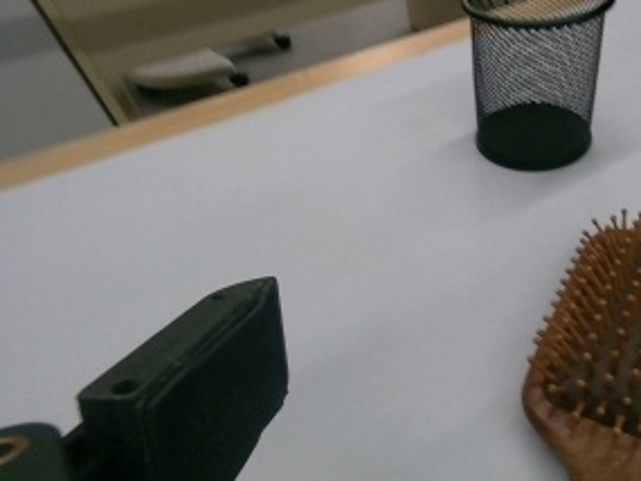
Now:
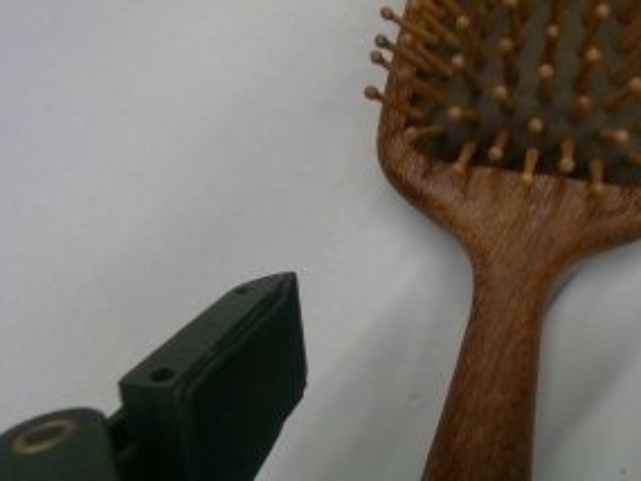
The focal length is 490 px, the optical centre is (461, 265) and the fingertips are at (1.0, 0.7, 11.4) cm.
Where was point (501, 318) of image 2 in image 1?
out of view
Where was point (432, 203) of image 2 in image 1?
[551, 434]
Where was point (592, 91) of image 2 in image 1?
out of view
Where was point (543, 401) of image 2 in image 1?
out of view
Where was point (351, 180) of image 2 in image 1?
[495, 409]
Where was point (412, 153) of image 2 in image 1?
[544, 400]
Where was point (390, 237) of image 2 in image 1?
[515, 451]
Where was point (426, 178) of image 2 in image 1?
[550, 417]
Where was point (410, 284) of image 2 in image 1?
out of view
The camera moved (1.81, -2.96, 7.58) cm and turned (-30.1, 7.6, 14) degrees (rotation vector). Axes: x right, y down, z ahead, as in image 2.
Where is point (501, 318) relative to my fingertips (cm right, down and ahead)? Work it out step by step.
Same point in image 1: out of view, so can't triangulate
Depth ≈ 11.5 cm
Right of the camera = (x - centre x) * depth / focal length = (501 - 461) * 11.5 / 490 = 0.9 cm
Down from the camera = (y - centre y) * depth / focal length = (318 - 265) * 11.5 / 490 = 1.2 cm
From the fingertips = (right, down, depth) - fingertips = (0.9, 1.2, 11.5) - (1.0, 0.7, 11.4) = (-0.1, 0.5, 0.1) cm
Between the fingers? yes
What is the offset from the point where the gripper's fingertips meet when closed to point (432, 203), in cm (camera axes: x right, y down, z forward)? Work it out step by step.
Same point in image 1: (551, 434)
Lens distortion: small
With the camera's turn undone = (551, 434) rotated by (30.1, -7.6, -14) degrees = (488, 153)
Parallax in x = 488 - 432 = 56 px
Pixels from centre = 488 - 461 = 27 px
Depth = (focal length * move right - pixels from centre * move ahead) / parallax = (490 * 1.81 - 27 * 7.58) / 56 = (886.9 - 204.66) / 56 = 682.24 / 56 = 12.2 cm
Right of the camera = (x - centre x) * depth / focal length = (432 - 461) * 12.2 / 490 = -0.7 cm
Down from the camera = (y - centre y) * depth / focal length = (203 - 265) * 12.2 / 490 = -1.5 cm
From the fingertips = (right, down, depth) - fingertips = (-0.7, -1.5, 12.2) - (1.0, 0.7, 11.4) = (-1.7, -2.2, 0.8) cm
Between the fingers? no
